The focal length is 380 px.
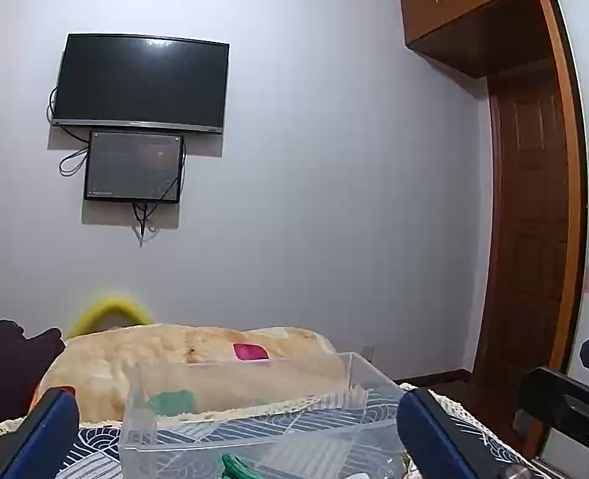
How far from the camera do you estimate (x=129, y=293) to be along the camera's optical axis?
4.961ft

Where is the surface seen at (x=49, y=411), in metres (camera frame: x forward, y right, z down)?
(0.081, -0.066, 0.046)

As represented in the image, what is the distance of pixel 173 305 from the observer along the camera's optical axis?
5.222 ft

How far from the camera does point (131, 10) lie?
1.457m

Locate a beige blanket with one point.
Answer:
[200,355]

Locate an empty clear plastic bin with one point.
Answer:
[239,429]

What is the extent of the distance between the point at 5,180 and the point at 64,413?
167.3 cm

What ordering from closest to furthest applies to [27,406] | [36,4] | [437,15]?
1. [27,406]
2. [36,4]
3. [437,15]

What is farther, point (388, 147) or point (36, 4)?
point (388, 147)

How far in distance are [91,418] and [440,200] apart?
6.934ft

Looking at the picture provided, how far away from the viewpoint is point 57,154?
136.7 centimetres

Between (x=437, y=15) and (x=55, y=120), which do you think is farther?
(x=437, y=15)

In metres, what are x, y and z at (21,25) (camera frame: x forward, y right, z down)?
(1.245, -1.199, -1.060)

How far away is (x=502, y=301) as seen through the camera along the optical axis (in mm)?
2140

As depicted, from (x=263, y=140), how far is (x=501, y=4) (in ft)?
4.570

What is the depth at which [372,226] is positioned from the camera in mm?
1980

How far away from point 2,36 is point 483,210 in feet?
9.460

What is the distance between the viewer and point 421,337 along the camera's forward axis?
217.2 cm

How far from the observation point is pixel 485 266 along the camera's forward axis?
230.1 centimetres
